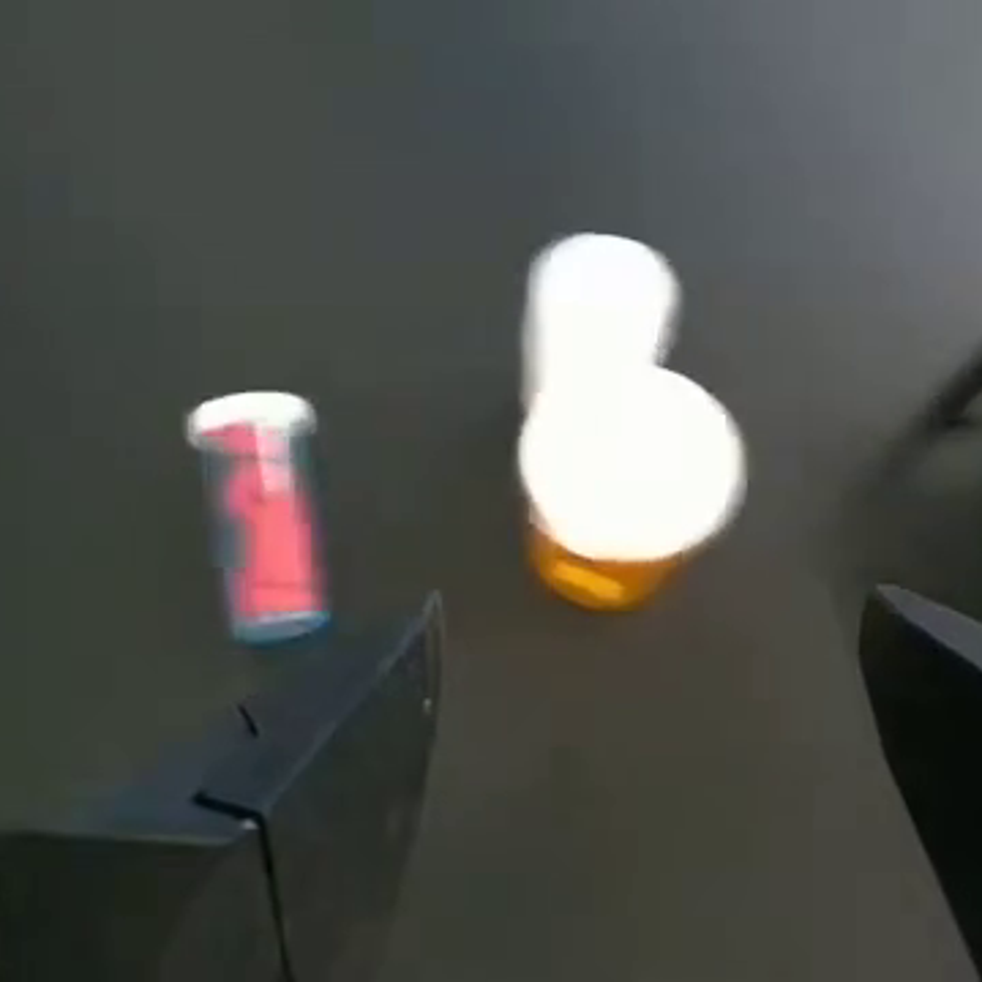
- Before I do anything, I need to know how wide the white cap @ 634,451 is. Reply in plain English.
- In reality, the white cap @ 634,451 is 1.9 in wide.
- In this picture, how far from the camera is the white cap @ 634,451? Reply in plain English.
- The white cap @ 634,451 is at a depth of 7.6 in.
